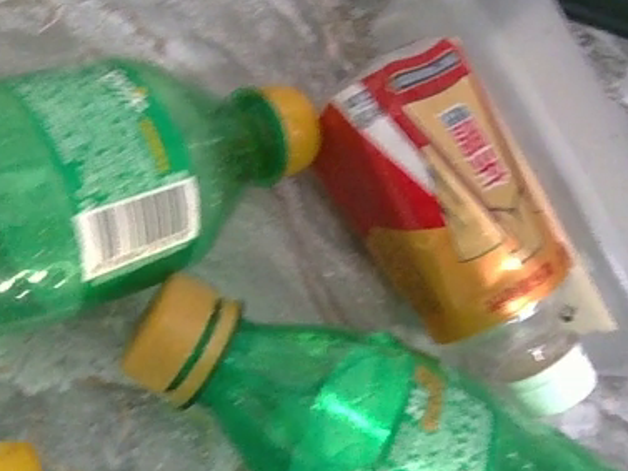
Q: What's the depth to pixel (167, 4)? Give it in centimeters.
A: About 23.8 centimeters.
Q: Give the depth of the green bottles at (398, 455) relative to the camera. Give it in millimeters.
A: That's 161 millimeters.
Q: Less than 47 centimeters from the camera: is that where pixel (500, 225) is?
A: yes
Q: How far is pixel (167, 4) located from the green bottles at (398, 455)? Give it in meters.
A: ~0.174 meters
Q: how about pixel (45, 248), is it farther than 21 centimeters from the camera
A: no
